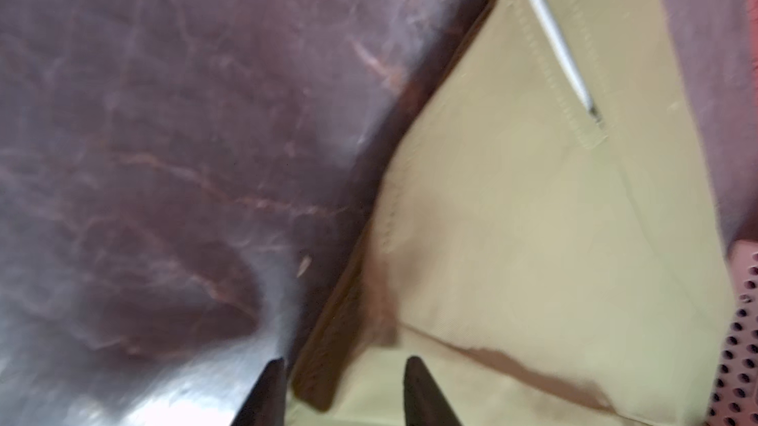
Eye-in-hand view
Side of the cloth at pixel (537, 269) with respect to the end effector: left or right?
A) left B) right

B)

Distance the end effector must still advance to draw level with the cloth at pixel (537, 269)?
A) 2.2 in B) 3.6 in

A)

